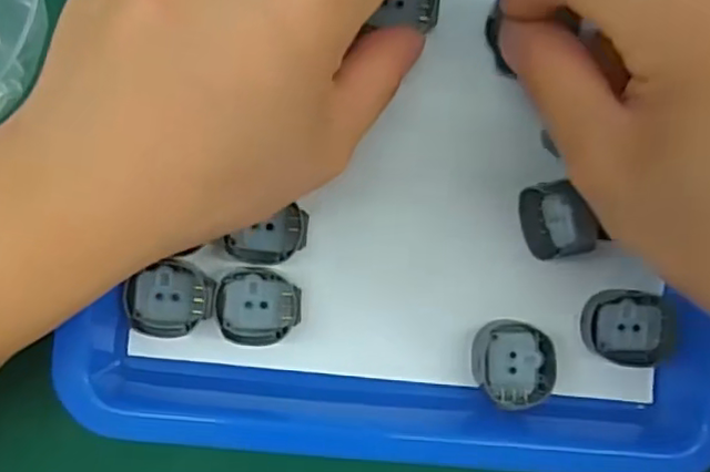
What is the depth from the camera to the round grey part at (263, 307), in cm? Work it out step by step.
Edge pixels: (214, 306), (300, 306)
Actual size parallel to the image plane ≈ 2.9 cm
Size in the image = 300 − 214 = 86 px
Focal length ≈ 690 px
Distance = focal length × actual size ÷ size in the image = 690 × 2.9 ÷ 86 = 23.3 cm
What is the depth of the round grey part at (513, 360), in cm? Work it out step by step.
Edge pixels: (513, 320), (513, 411)
Actual size parallel to the image plane ≈ 3.1 cm
Size in the image = 411 − 320 = 91 px
Distance = focal length × actual size ÷ size in the image = 690 × 3.1 ÷ 91 = 23.5 cm
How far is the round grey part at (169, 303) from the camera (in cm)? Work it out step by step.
Edge pixels: (125, 298), (212, 298)
Actual size parallel to the image plane ≈ 2.9 cm
Size in the image = 212 − 125 = 87 px
Distance = focal length × actual size ÷ size in the image = 690 × 2.9 ÷ 87 = 23.0 cm
